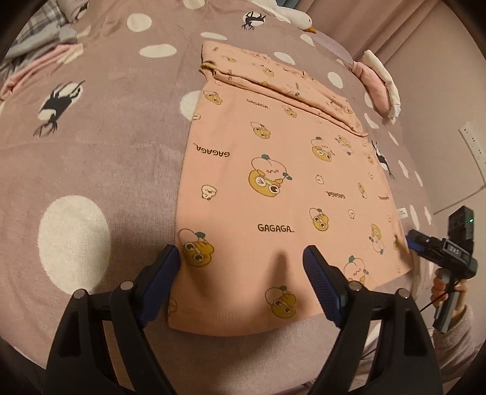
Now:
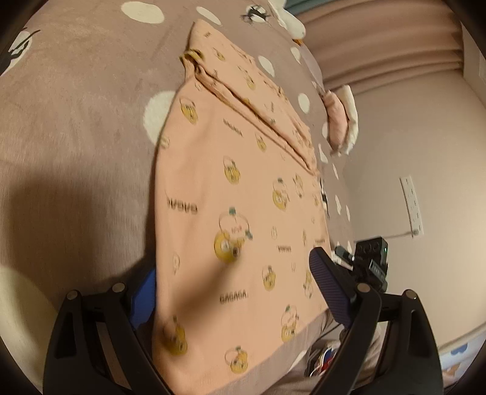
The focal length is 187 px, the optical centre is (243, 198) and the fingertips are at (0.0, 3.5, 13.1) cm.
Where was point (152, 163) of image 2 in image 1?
[189, 130]
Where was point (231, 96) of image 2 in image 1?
[248, 83]
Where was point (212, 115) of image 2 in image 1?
[234, 98]
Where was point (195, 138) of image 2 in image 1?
[222, 112]
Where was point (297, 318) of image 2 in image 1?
[366, 273]
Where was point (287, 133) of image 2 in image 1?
[317, 102]
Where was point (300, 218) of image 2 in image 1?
[352, 172]
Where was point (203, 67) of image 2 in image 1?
[217, 69]
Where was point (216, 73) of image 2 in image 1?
[230, 71]
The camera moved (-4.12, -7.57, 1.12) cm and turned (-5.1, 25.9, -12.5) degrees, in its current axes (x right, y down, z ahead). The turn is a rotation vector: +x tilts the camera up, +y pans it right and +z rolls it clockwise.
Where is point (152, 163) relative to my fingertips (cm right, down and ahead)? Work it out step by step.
In image 1: (189, 130)
Lens distortion: large, but it has little effect on this depth
Corrected for the turn = (189, 130) rotated by (5.1, -25.9, 12.5) degrees = (96, 64)
Parallax in y = 64 - 163 = -99 px
Pixels from centre = 64 - 198 = -134 px
Depth = (focal length * move down - pixels from centre * move ahead) / parallax = (187 * (-7.57) - (-134) * 1.12) / (-99) = (-1415.59 - (-150.08)) / (-99) = -1265.51 / (-99) = 12.8 cm
Right of the camera ~ -6.9 cm
Down from the camera ~ -2.6 cm
Offset = (right, down, depth) - fingertips = (-6.9, -2.6, 12.8) - (0.0, 3.5, 13.1) = (-6.9, -6.1, -0.3) cm
Between the fingers? no
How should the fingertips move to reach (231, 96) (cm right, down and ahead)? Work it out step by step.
In image 1: (248, 83)
Lens distortion: too large to triangulate
Depth by eye ~ 21.3 cm
Right of the camera ~ -1.5 cm
Down from the camera ~ -13.1 cm
Offset = (right, down, depth) - fingertips = (-1.5, -13.1, 21.3) - (0.0, 3.5, 13.1) = (-1.5, -16.6, 8.2) cm
Between the fingers? no
